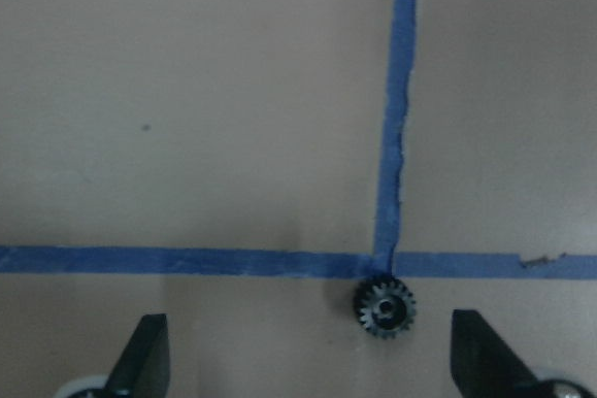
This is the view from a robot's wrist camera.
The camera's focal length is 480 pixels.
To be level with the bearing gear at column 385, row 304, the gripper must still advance 19 millimetres.
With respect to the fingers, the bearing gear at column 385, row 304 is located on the right.
